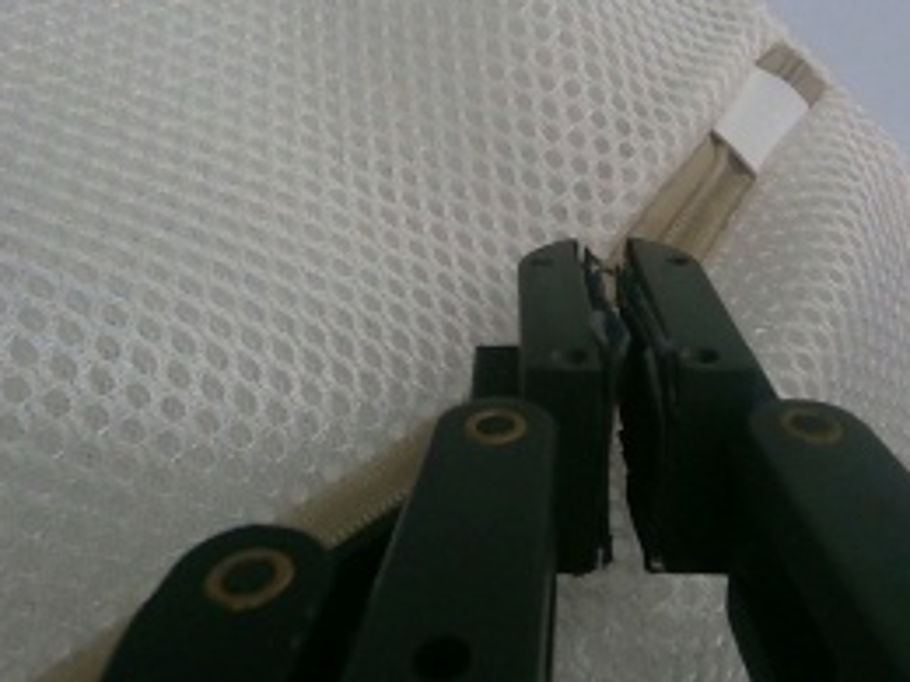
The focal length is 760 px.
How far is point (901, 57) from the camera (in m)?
0.18
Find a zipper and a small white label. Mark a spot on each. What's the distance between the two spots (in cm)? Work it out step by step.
Zipper: pixel (705, 194), depth ≈ 13.3 cm
Small white label: pixel (761, 117), depth ≈ 14.9 cm
Offset across the image ≈ 2.2 cm
Depth offset = 14.9 - 13.3 = 1.6 cm
Total distance = sqrt(offset across the image^2 + depth offset^2) = sqrt(2.2^2 + 1.6^2) = 2.7 cm
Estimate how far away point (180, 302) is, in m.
0.10
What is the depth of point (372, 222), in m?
0.12
